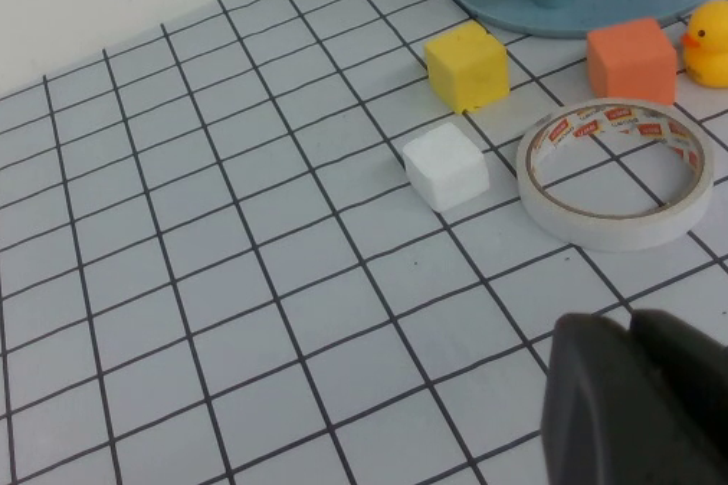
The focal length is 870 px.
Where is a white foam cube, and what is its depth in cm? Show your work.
Location: (445, 166)
Edges: (428, 133), (463, 201)
Size in the image = √((463 − 428)² + (201 − 133)²) = 76 px
Actual size ≈ 4.0 cm
Depth = focal length × actual size / size in the image = 870 × 4.0 / 76 = 45.8 cm
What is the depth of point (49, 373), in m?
0.449
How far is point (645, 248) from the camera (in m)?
0.412
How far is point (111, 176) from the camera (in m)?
0.553
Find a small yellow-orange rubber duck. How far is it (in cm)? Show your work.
Location: (714, 33)
Edges: (711, 2), (711, 87)
Size in the image = 87 − 2 = 85 px
Actual size ≈ 4.5 cm
Depth = focal length × actual size / size in the image = 870 × 4.5 / 85 = 46.1 cm
